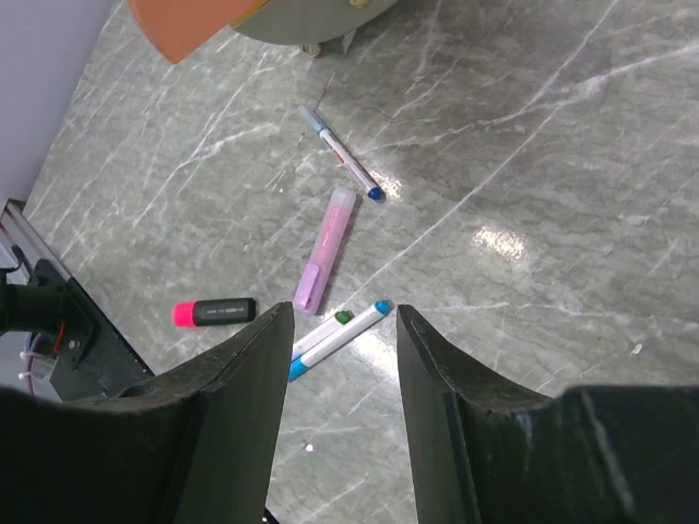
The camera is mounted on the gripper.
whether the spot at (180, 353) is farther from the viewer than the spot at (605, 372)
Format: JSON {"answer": true}
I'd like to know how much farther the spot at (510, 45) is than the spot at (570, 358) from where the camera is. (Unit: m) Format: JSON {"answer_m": 0.057}
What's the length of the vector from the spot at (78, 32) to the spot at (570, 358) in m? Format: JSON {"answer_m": 0.867}
